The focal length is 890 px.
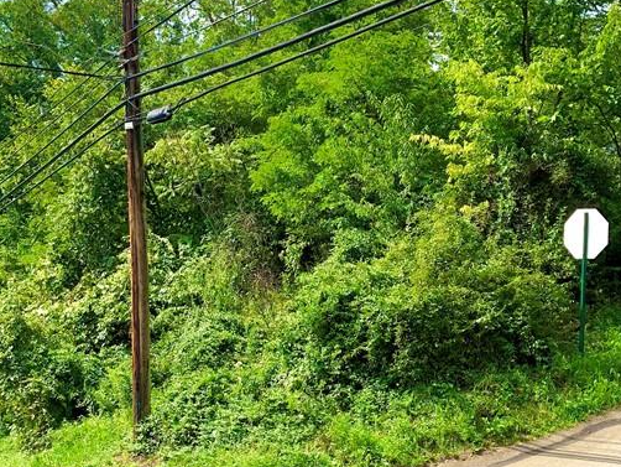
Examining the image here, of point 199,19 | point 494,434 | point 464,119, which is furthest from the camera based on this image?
point 199,19

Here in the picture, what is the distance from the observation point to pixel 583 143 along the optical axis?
57.4 feet

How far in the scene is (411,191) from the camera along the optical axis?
18.8m

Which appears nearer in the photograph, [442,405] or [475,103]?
[442,405]

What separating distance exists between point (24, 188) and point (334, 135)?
15330 millimetres

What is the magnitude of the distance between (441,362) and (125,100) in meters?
6.91

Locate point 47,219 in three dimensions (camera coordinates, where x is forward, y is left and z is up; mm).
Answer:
(27446, 8151, 415)

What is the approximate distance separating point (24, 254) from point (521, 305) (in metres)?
20.5

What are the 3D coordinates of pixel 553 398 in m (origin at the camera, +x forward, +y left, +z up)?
(13.88, -3.78, -2.57)

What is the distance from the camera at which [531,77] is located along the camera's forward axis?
16.5 metres

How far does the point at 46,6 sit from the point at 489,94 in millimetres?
31004

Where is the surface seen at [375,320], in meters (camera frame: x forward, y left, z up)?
(14.56, -1.06, -1.42)

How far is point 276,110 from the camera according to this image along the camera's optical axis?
2525 cm

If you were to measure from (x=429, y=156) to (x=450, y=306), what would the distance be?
5.23 m

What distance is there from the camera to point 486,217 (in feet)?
56.9

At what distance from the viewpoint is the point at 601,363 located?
1468 cm

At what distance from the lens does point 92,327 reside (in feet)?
72.2

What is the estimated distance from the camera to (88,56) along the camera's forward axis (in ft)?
134

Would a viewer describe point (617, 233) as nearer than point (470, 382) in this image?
No

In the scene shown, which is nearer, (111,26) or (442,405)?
(442,405)

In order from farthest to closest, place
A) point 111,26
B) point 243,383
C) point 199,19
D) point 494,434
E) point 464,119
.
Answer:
1. point 111,26
2. point 199,19
3. point 464,119
4. point 243,383
5. point 494,434

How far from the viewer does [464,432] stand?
42.4 feet

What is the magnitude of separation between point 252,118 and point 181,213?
3.68m
